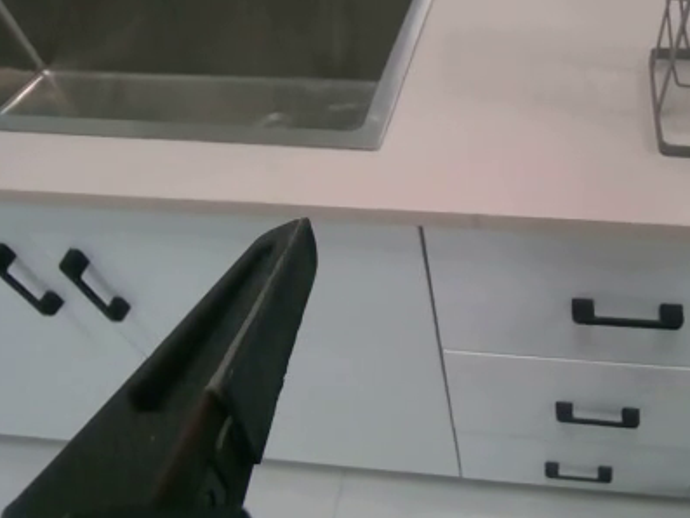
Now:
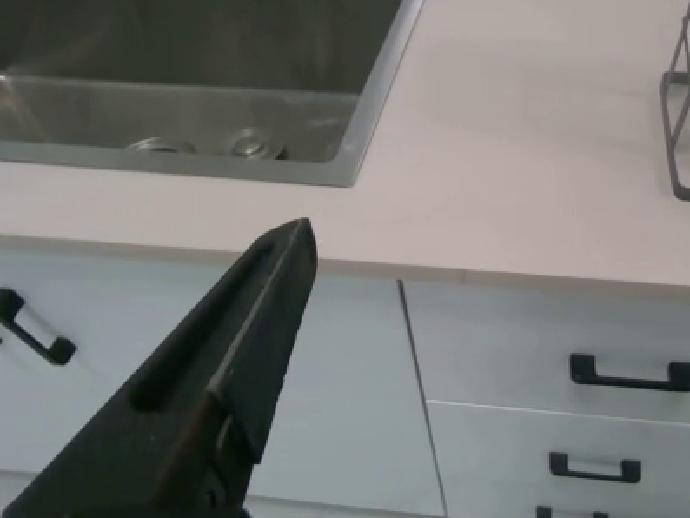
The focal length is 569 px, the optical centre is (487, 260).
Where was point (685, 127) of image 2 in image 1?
[668, 93]
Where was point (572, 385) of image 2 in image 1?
[574, 327]
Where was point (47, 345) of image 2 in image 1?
[107, 302]
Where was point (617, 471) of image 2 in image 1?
[618, 418]
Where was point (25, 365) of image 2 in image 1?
[81, 326]
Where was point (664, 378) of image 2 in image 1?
[655, 317]
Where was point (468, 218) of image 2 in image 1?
[479, 174]
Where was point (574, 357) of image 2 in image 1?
[575, 301]
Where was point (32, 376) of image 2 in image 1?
[86, 336]
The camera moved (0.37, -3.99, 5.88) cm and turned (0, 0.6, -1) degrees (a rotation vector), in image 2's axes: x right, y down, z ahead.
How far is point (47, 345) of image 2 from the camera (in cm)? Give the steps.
Match in image 1: (107, 302)
Lens distortion: too large to triangulate
Depth ~ 51.5 cm
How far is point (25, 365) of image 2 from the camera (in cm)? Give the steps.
Match in image 1: (81, 326)
Lens distortion: too large to triangulate
Depth ~ 55.5 cm
